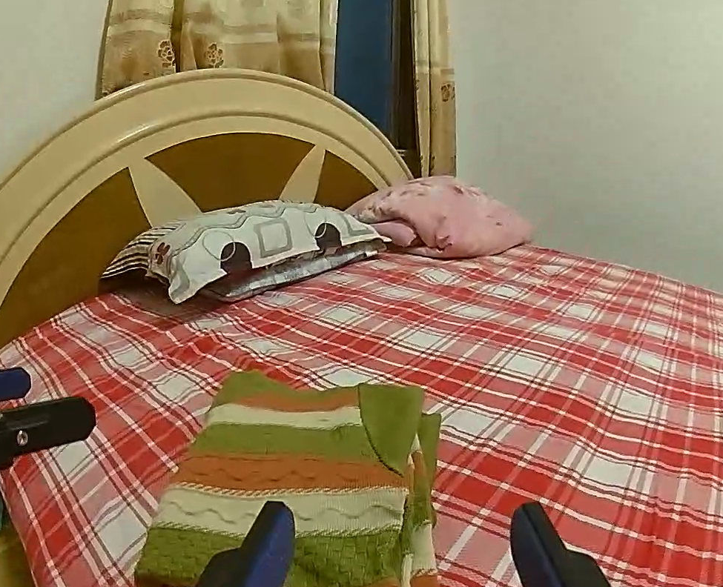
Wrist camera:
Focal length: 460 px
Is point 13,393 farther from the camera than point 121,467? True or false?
False.
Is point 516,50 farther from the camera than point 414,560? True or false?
True.
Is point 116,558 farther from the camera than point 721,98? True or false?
False.
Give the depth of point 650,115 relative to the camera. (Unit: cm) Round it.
About 165 centimeters.
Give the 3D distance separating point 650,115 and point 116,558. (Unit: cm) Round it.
About 227 centimeters.
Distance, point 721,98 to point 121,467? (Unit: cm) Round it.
About 242 centimeters.
